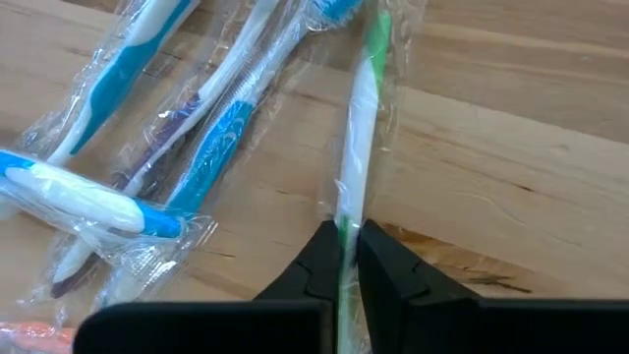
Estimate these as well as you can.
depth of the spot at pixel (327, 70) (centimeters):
9.9
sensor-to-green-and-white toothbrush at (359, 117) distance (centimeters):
9.7
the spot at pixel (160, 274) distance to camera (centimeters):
12.5
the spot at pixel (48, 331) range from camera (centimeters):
15.2
